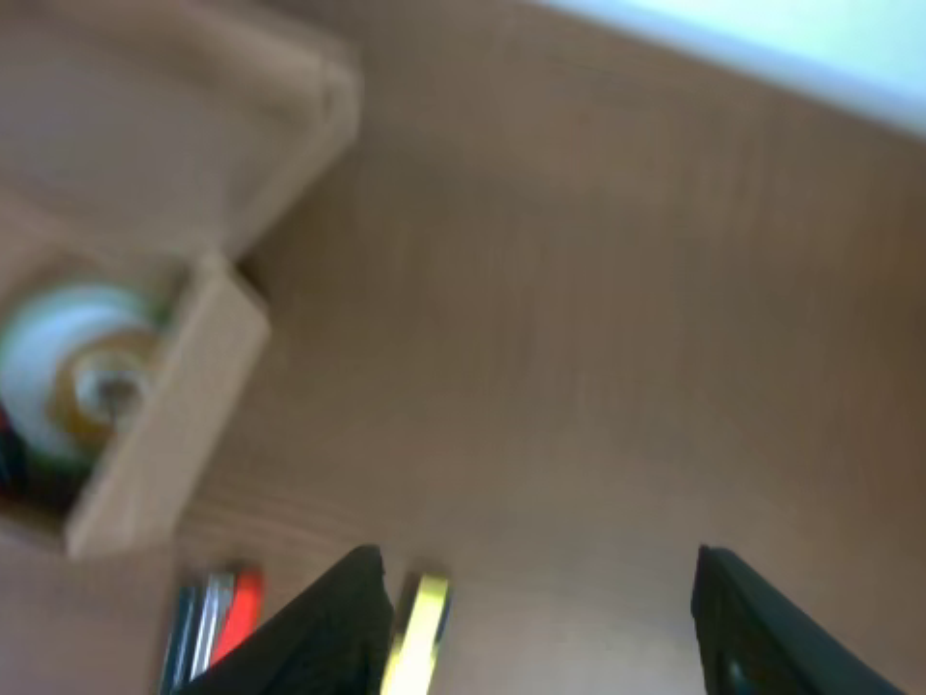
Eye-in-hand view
[request] For a student exercise: find the displacement, in the gripper frame, from the fingertips to the yellow marker. No need to be exact.
[reply] Left by 7cm; down by 22cm; forward by 17cm
